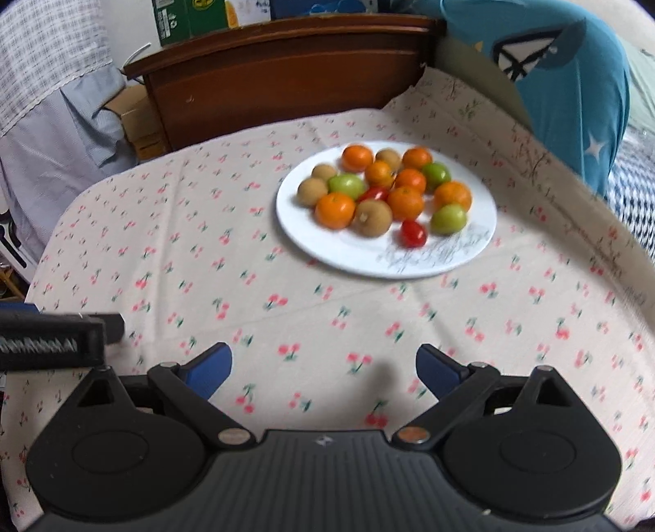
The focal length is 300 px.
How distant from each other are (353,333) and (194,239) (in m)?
0.178

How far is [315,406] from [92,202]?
16.83 inches

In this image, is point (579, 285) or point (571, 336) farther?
point (579, 285)

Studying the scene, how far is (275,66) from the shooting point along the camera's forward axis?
1.229 ft

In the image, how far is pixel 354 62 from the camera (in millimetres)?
378

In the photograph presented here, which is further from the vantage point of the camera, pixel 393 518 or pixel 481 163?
pixel 481 163

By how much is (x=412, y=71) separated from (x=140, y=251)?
457 millimetres

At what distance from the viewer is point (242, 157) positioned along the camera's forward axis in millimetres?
364

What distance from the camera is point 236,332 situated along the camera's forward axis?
0.673 feet

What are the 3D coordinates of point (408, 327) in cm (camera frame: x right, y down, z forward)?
(5.6, 3.5, 19.5)

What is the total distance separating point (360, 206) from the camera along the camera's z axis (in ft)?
0.788

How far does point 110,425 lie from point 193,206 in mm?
294

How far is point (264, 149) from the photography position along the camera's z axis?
0.372 meters

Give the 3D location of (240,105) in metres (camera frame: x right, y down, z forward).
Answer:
(-0.133, -0.270, 0.420)

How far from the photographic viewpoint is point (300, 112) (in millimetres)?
440

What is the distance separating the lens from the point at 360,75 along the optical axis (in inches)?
15.58

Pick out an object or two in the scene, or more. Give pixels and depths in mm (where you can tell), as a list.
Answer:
- white plate (483,229): 234 mm
- fruits (385,192): 261 mm
- blue cushion (573,94)

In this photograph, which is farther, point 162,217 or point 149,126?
point 149,126
